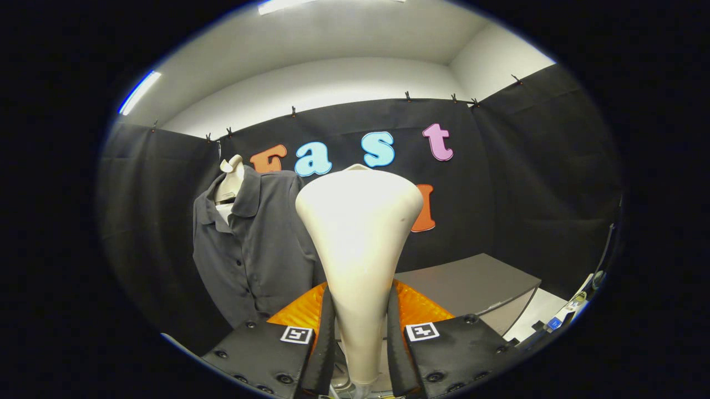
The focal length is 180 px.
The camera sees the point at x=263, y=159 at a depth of 89.6 centimeters.
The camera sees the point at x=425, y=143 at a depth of 87.1 centimeters.
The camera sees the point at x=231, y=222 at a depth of 41.1 centimeters.
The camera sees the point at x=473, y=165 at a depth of 86.2 centimeters.
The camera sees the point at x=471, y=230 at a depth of 85.8 centimeters.
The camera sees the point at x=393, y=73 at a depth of 101.1 centimeters.
